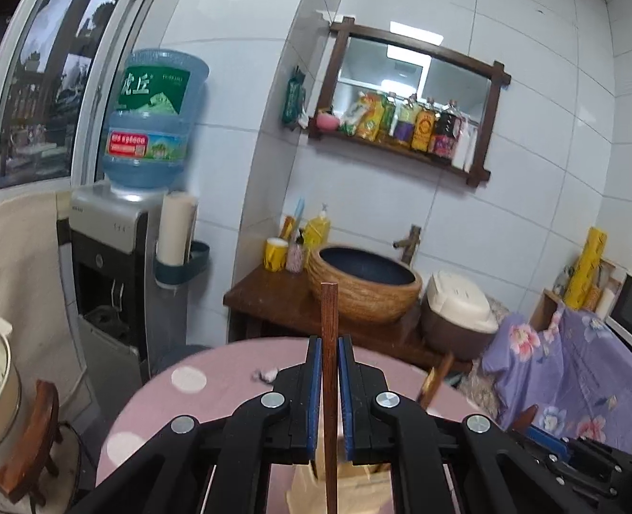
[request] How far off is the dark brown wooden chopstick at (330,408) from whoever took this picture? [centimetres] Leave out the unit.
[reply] 11.0
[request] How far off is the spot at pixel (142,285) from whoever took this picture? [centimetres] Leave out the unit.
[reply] 66.8
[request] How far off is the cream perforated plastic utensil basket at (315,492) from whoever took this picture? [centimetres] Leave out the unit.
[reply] 22.2
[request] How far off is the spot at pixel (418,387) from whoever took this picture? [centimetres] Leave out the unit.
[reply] 61.2
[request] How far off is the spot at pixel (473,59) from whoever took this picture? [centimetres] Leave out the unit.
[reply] 85.7
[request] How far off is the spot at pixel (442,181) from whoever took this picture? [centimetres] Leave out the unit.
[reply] 106.5
